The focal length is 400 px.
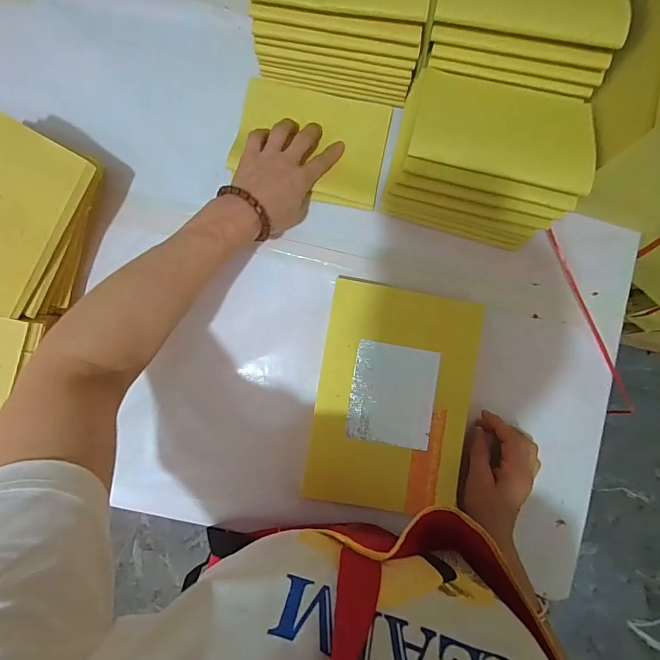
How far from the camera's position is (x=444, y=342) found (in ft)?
1.403

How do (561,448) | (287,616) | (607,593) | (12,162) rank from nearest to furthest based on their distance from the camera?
1. (287,616)
2. (12,162)
3. (561,448)
4. (607,593)

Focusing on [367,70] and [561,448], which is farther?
[561,448]

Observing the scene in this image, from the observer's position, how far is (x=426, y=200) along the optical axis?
1.346 ft

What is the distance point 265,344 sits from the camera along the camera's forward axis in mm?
463

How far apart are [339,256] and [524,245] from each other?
0.207 m

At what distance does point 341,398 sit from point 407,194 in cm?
22.0

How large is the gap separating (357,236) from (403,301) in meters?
0.100

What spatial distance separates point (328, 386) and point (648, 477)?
1560 millimetres

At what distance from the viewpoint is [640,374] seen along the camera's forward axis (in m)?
1.400

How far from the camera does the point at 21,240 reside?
1.184 feet

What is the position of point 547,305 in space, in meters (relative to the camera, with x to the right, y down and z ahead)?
(0.246, -0.028, 0.453)

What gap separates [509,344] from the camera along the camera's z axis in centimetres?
46.4

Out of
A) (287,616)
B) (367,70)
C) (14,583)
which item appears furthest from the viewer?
(367,70)

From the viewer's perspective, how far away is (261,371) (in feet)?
1.508

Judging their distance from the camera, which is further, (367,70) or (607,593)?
(607,593)

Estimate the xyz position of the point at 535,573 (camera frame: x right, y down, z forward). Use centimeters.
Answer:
(23.0, 27.3, 44.9)

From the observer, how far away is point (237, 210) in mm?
364

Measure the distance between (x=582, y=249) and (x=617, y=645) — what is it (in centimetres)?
162.9

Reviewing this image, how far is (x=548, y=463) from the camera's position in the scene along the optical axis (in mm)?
460

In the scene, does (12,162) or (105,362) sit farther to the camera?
(12,162)

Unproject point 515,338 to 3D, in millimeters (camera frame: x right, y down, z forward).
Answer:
(213, 10, 462)

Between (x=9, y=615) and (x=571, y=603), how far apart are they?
5.758 feet
